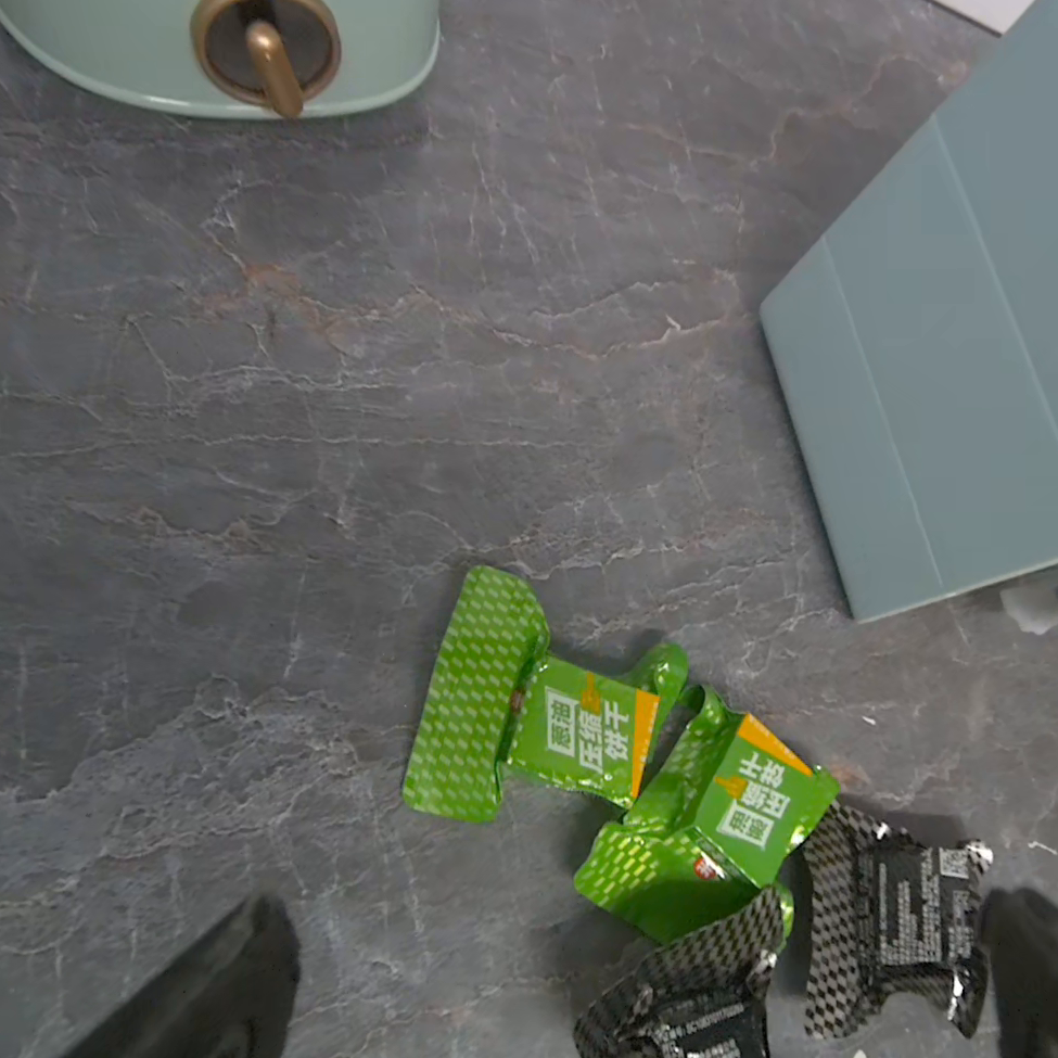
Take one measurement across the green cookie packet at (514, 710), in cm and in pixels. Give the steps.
Actual span ≈ 6.9 cm
Edges: (430, 679), (647, 760)
Apparent span = sqrt((647 - 430)^2 + (760 - 679)^2) = 232 px
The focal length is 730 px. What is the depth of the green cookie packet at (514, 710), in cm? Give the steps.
Distance = focal length * actual span / apparent span = 730 * 6.9 / 232 = 21.7 cm
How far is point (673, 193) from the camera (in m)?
0.320
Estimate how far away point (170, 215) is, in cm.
23.2
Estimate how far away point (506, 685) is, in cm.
21.7
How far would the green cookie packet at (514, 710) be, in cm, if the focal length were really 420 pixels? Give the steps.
Distance = focal length * actual span / apparent span = 420 * 6.9 / 232 = 12.5 cm
